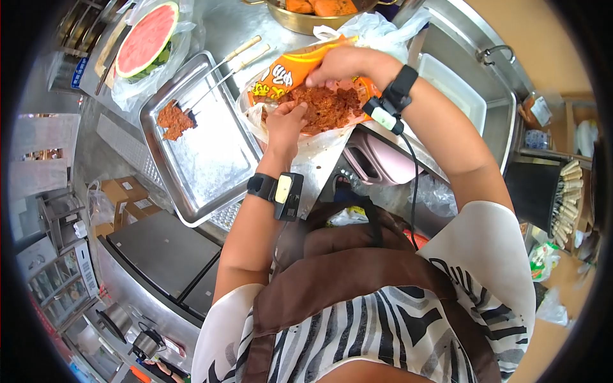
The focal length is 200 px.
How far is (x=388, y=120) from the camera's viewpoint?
0.858 ft

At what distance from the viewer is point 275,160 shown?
0.300 m

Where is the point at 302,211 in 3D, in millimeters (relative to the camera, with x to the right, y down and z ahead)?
(-15, 62, 474)

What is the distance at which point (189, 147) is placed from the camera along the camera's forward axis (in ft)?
1.486

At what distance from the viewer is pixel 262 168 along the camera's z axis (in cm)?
30.2

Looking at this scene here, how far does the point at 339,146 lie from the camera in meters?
0.434

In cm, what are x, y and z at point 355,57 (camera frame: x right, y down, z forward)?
(6.2, -16.7, 21.3)

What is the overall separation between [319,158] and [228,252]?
0.289 m

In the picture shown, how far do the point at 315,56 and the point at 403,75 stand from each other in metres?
0.134

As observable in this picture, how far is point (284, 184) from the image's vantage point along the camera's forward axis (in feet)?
0.908

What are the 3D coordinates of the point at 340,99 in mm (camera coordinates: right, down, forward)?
(73, -194, 411)

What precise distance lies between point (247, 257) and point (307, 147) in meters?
0.241

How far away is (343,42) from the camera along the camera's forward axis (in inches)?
8.70

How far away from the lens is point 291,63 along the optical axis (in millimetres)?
292

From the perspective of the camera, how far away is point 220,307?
19.5cm

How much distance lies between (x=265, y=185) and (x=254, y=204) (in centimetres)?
3.2
